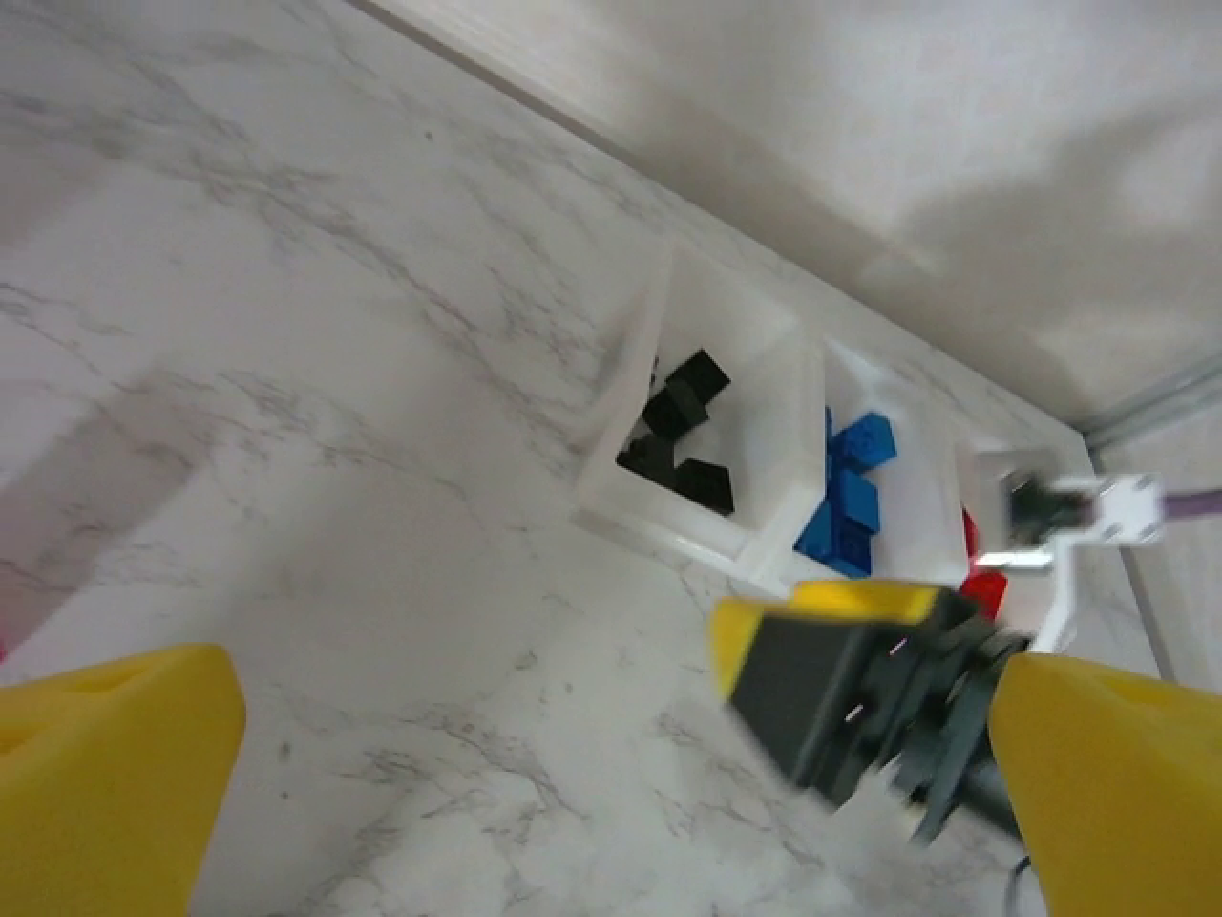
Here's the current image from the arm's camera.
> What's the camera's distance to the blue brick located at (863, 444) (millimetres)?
540 millimetres
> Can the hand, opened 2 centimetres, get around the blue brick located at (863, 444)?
no
